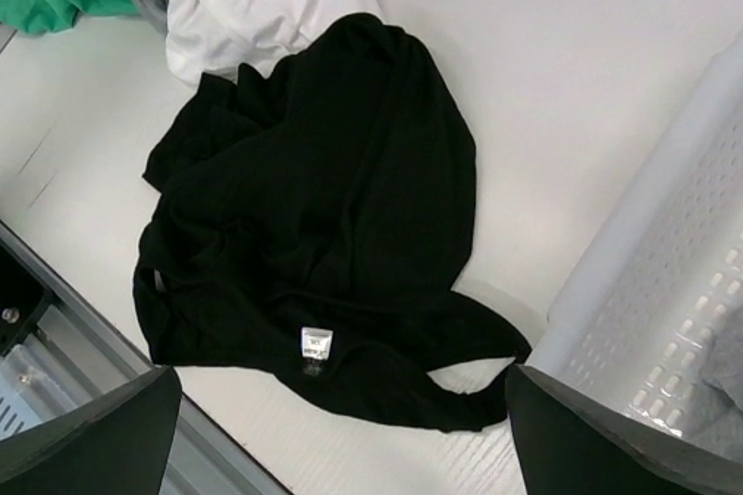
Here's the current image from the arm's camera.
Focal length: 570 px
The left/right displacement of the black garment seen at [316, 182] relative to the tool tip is 0.7 inches to the left.
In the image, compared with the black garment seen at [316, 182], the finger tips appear lower.
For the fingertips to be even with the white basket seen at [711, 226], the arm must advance 6.0 inches.
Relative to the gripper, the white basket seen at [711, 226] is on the right.
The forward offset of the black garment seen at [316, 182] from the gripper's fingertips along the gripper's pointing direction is 8.6 inches.
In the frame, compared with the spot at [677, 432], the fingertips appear higher.
